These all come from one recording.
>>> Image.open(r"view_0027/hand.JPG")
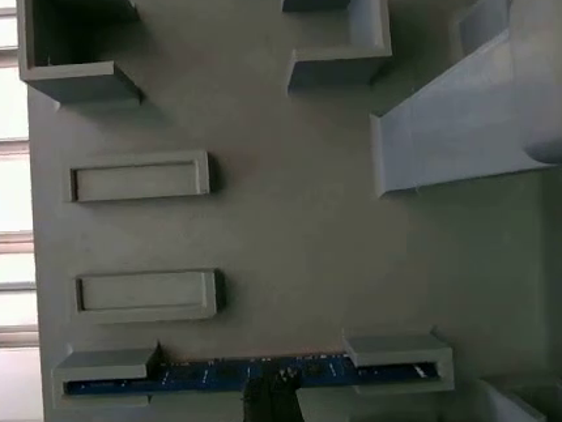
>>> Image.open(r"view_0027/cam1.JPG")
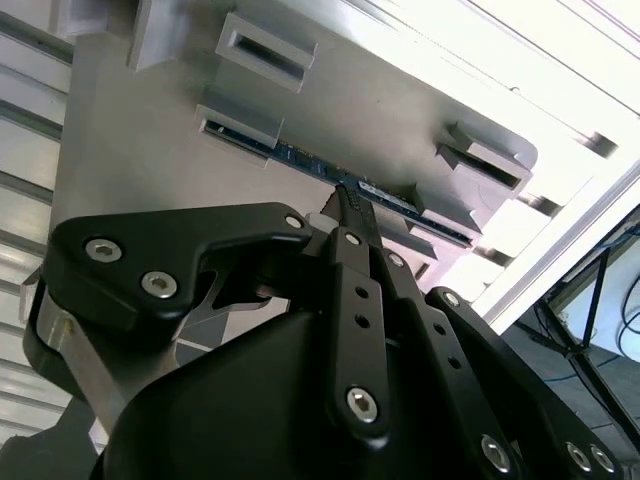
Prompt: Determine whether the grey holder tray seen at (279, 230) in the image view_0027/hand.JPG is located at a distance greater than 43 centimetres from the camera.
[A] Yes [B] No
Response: [B] No

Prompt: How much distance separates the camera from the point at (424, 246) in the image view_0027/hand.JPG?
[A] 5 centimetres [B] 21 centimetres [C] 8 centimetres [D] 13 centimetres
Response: [B] 21 centimetres

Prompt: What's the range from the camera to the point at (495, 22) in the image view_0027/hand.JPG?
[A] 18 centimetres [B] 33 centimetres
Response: [A] 18 centimetres

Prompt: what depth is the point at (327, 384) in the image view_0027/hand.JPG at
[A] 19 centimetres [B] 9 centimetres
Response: [A] 19 centimetres

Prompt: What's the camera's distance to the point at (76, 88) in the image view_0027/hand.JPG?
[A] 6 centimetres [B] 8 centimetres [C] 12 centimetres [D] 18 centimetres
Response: [D] 18 centimetres

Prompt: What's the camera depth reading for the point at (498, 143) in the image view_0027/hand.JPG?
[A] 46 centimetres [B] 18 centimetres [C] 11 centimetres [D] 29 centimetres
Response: [C] 11 centimetres

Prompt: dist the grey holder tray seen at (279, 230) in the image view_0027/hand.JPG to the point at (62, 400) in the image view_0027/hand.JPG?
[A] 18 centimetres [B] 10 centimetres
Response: [B] 10 centimetres

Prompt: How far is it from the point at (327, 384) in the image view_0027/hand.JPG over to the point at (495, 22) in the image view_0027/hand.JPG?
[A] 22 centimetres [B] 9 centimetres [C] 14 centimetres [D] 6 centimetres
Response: [C] 14 centimetres

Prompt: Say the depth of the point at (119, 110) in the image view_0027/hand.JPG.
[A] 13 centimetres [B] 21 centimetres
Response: [B] 21 centimetres

